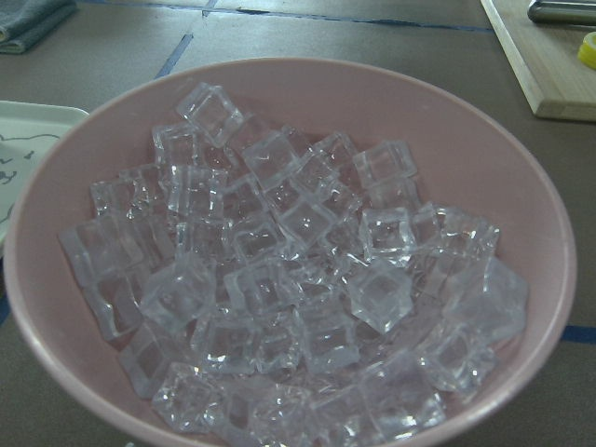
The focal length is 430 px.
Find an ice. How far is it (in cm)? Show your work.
Pixel: (208, 107)
Edges: (191, 92), (234, 132)
Span in the image = √((234 − 191)² + (132 − 92)²) = 59 px
Real span ≈ 3.0 cm
Depth = focal length × real span / span in the image = 430 × 3.0 / 59 = 21.9 cm
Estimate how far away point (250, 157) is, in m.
0.228
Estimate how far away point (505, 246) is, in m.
0.192
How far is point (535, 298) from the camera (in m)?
0.158
